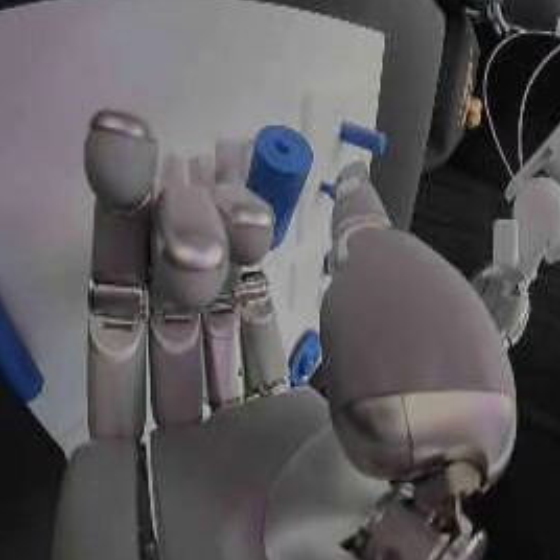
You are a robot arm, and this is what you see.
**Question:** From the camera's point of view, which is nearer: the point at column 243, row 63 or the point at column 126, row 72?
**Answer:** The point at column 126, row 72

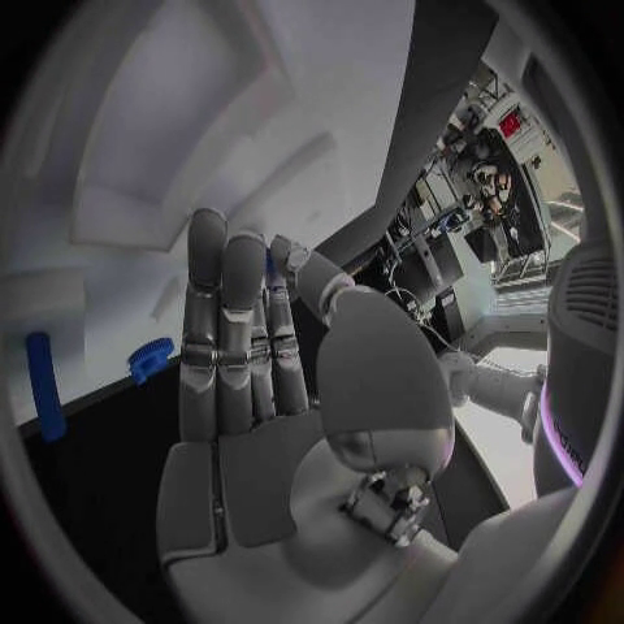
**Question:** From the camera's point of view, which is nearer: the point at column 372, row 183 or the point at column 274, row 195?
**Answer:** The point at column 274, row 195

